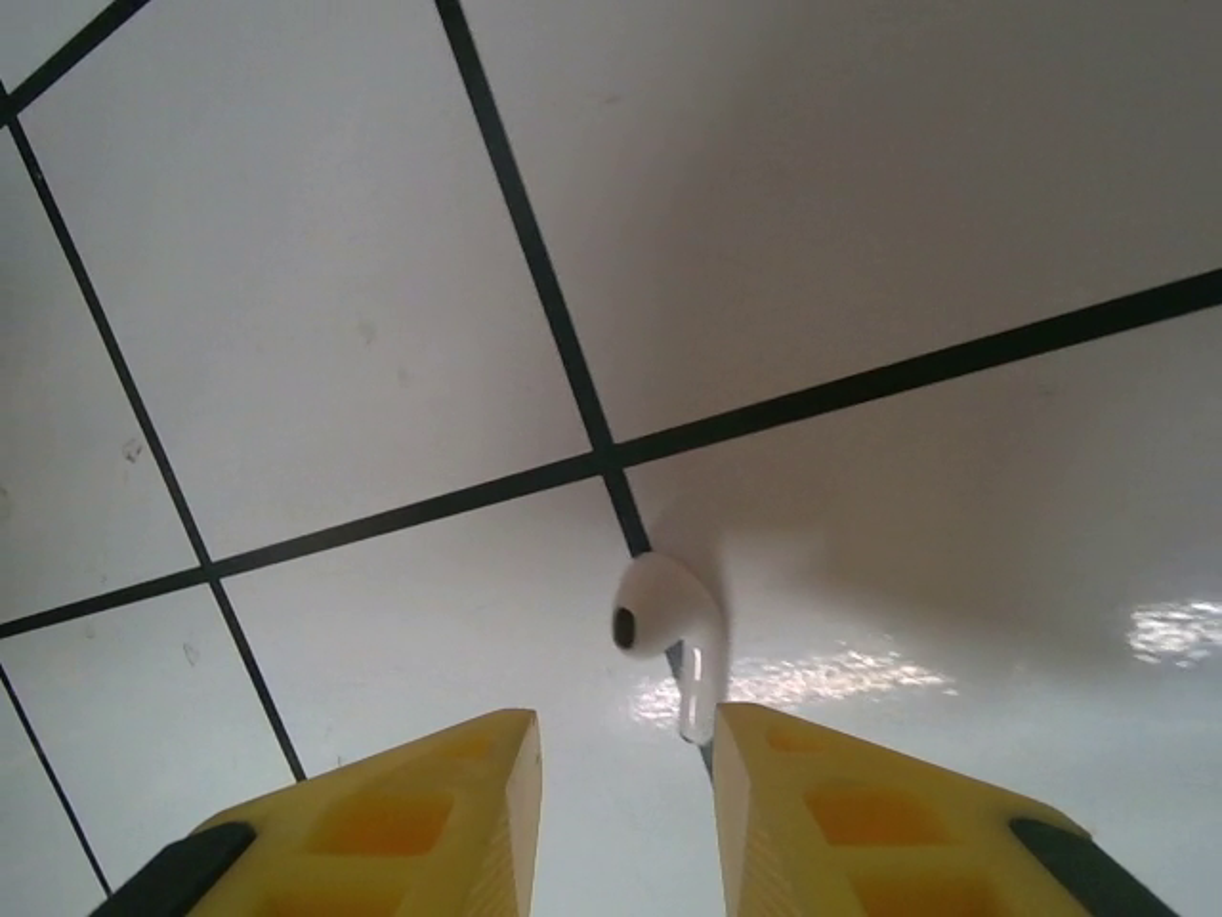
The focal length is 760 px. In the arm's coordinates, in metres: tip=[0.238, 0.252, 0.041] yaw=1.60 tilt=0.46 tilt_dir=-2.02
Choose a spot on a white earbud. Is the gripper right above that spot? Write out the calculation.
White earbud: at (663, 606)
Where the gripper would land: (696, 645)
Gap right in the picture ≈ -0.004 m
Gap up in the picture ≈ 0.008 m
Picture right, in the arm's axes = (cos(yaw), sin(yaw)) = (cos(1.60), sin(1.60)) = (-0.029, 1.000)
Picture up, in the arm's axes = (-sin(yaw), cos(yaw)) = (-1.000, -0.029)
Move = gap right · picture right + gap up · picture up = -0.004 · (-0.029, 1.000) + 0.008 · (-1.000, -0.029) = (-0.008, -0.004) m
Goal = tip + move = (0.238, 0.252) + (-0.008, -0.004) = (0.230, 0.248) m
Distance to move = √((-0.008)² + (-0.004)²) = 0.009 m
Lined up (within 0.02 m)? 0.009 < 0.02, so yes
